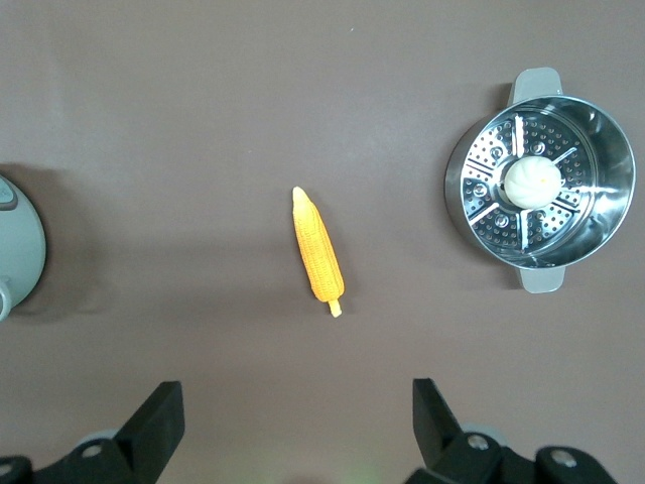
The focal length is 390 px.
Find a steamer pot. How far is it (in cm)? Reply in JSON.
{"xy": [595, 121], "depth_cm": 53.0}
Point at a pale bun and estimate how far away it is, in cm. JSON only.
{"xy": [531, 183], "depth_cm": 55.1}
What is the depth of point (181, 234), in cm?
62.3
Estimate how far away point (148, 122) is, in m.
0.597
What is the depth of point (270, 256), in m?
0.626
